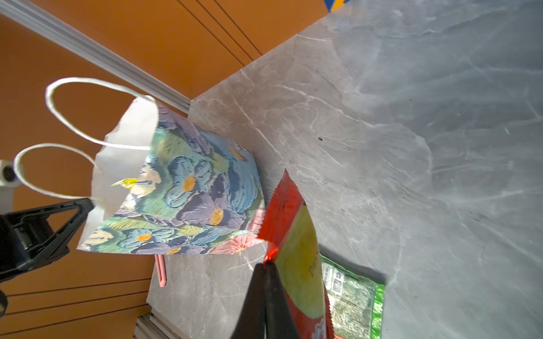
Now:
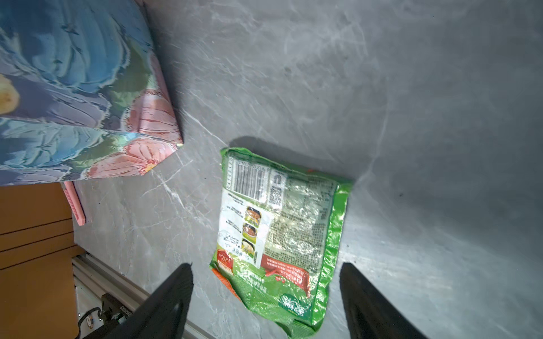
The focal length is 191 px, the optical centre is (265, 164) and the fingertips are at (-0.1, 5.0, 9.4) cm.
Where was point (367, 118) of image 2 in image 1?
[390, 247]
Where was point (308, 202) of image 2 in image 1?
[359, 293]
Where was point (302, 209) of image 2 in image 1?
[355, 297]
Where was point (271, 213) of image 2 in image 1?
[333, 298]
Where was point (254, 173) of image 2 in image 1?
[323, 268]
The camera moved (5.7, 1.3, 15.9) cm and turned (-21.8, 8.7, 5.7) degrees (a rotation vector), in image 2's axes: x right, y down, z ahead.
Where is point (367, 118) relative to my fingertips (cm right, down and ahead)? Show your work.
Same point in image 1: (390, 247)
Lens distortion: small, but non-square pixels can throw off triangulation
Estimated depth ≈ 13.4 cm
Right of the camera ≈ 7.2 cm
Down from the camera ≈ -3.0 cm
From the fingertips = (right, down, depth) - fingertips = (7.2, -3.0, 13.4) - (-0.1, 5.0, 9.4) = (7.3, -8.0, 4.0) cm
Is that point where the fingertips would close? no
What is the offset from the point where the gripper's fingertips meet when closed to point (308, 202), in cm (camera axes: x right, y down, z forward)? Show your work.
Same point in image 1: (359, 293)
Lens distortion: small
With the camera's turn undone = (359, 293) rotated by (21.8, -8.7, -5.7) degrees = (321, 195)
Disparity in x = 321 - 308 = 13 px
Pixels from centre = 321 - 265 = 56 px
Depth = (focal length × move right - pixels from centre × move ahead) / disparity = (191 × 5.7 - 56 × 15.9) / 13 = (1088.7 - 890.4) / 13 = 198.3 / 13 = 15.3 cm
Right of the camera ≈ 3.5 cm
Down from the camera ≈ 2.9 cm
From the fingertips = (right, down, depth) - fingertips = (3.5, 2.9, 15.3) - (-0.1, 5.0, 9.4) = (3.6, -2.1, 5.9) cm
Is that point where the fingertips would close? no
